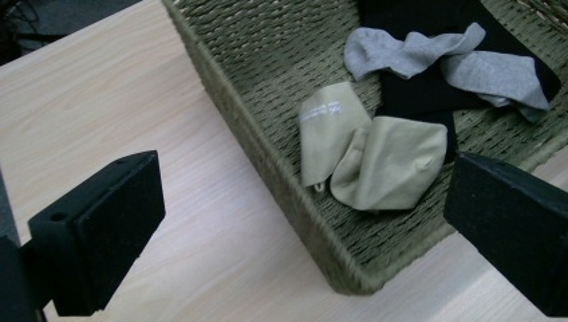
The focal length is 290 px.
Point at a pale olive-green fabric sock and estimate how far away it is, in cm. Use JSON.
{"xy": [387, 171], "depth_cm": 24.7}
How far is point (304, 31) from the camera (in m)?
0.354
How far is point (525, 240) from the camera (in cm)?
6.6
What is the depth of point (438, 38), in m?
0.325
